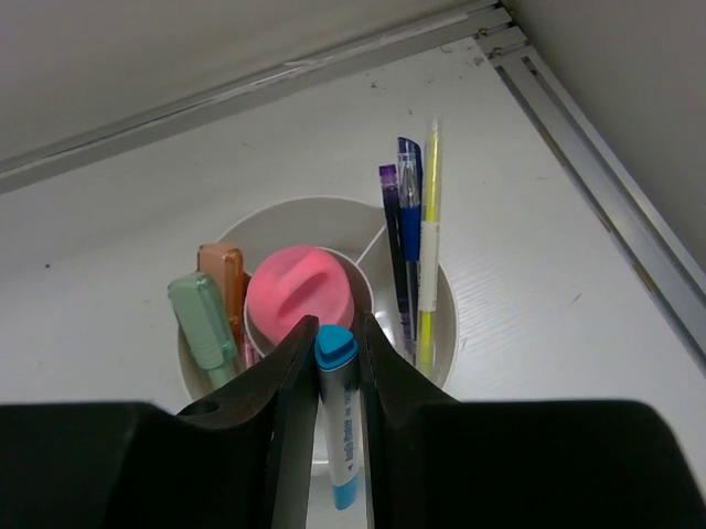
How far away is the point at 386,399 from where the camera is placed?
0.08 metres

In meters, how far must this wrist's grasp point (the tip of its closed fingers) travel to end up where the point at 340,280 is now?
0.03

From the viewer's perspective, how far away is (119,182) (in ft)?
1.24

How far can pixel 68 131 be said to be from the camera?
1.322 ft

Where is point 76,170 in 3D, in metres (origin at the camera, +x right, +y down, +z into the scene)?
(-0.248, -0.087, 0.384)

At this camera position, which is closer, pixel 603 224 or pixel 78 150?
pixel 603 224

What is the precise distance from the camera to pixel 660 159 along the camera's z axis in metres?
0.36

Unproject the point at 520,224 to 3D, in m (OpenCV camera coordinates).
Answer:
(0.132, -0.035, 0.348)

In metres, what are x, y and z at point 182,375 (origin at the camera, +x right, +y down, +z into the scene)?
(-0.087, 0.054, 0.218)

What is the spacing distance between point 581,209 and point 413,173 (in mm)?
198

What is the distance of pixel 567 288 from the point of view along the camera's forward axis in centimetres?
32.8

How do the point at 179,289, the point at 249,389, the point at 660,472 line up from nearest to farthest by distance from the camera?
the point at 660,472, the point at 249,389, the point at 179,289

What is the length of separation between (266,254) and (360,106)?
0.667 ft

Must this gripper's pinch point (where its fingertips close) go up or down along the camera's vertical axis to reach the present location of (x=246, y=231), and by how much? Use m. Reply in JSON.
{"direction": "up", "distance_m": 0.040}

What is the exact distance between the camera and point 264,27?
1.289ft

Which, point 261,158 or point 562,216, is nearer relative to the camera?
point 562,216

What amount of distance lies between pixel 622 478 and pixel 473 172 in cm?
36.0

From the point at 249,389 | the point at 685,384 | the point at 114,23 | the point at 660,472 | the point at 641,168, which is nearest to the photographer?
the point at 660,472

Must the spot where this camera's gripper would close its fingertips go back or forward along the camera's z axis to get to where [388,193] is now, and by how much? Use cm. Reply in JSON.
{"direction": "forward", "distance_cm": 8.4}

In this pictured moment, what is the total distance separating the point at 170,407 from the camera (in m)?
0.31

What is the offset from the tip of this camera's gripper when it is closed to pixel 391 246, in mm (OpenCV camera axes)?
(25, -31, 96)

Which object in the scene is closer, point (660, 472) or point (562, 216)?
point (660, 472)

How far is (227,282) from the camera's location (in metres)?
0.23

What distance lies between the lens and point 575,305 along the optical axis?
323 mm

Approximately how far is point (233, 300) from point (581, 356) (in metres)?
0.24

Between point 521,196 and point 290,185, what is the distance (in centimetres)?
19.2

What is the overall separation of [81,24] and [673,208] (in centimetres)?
49.7
